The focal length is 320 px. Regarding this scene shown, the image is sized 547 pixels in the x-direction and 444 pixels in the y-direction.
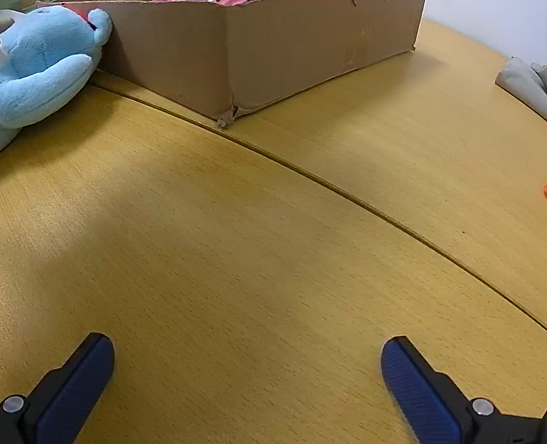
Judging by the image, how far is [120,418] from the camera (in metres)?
0.093

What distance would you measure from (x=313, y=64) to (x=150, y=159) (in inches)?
5.78

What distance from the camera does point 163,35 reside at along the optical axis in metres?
0.187

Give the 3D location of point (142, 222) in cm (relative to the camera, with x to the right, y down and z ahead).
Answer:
(-6.7, -0.1, 15.4)

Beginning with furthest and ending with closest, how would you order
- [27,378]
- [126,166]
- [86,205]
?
[126,166] → [86,205] → [27,378]

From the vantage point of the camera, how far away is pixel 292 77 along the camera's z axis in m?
0.225

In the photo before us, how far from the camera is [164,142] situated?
0.649ft

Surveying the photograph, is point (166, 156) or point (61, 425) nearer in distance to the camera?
point (61, 425)

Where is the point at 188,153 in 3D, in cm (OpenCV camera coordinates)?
(-5.2, -4.3, 19.2)

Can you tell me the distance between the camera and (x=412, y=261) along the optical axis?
150 mm

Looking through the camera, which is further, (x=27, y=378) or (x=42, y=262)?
(x=42, y=262)

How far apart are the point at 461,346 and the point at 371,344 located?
0.047 m

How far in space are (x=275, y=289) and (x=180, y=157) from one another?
104 mm

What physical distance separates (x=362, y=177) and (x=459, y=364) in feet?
0.390

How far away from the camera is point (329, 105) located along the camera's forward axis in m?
0.241

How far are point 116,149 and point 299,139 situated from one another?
123 millimetres

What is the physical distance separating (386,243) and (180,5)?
7.25 inches

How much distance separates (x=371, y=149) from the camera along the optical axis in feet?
0.678

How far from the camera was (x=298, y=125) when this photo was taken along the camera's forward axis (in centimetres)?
21.9

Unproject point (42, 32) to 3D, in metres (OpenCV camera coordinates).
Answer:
(-0.174, -0.153, 0.166)

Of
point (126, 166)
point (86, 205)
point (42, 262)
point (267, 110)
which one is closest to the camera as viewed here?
point (42, 262)

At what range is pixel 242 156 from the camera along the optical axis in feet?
0.628

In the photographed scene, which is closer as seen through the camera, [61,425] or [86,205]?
[61,425]
